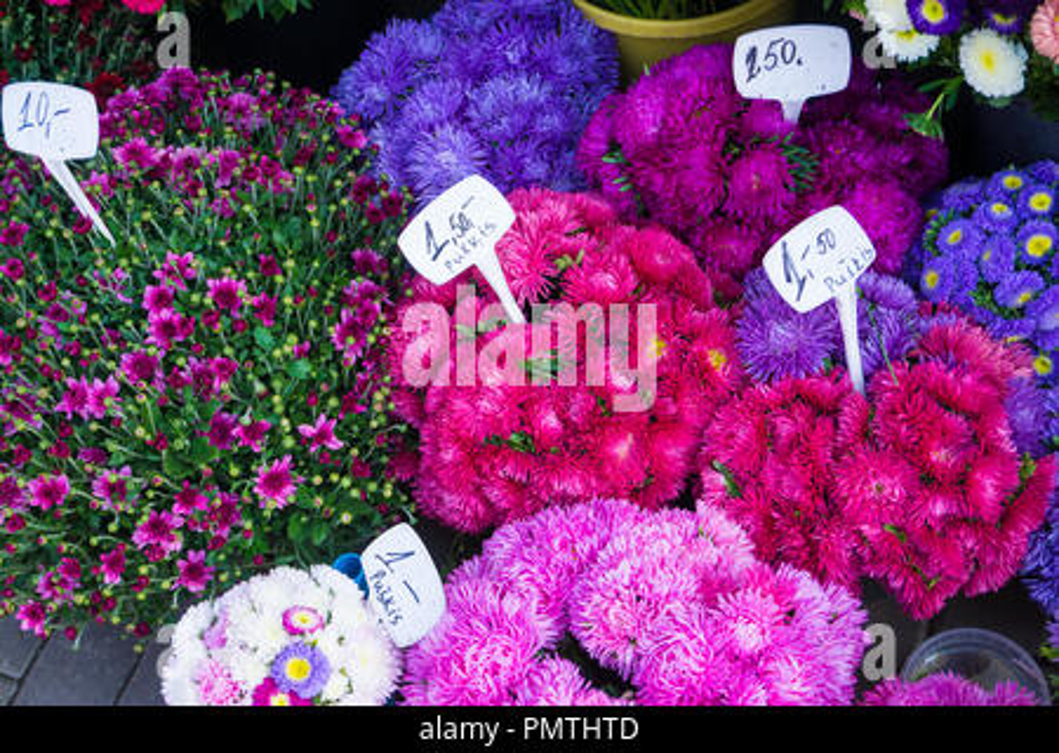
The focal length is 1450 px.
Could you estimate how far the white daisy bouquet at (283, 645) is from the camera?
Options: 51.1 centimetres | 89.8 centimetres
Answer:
89.8 centimetres
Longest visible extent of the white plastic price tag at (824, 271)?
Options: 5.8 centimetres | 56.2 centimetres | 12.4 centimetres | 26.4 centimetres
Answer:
12.4 centimetres
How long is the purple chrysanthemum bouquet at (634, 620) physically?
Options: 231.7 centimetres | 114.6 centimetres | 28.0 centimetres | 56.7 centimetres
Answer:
28.0 centimetres
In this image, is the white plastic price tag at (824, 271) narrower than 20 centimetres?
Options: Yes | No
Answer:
Yes
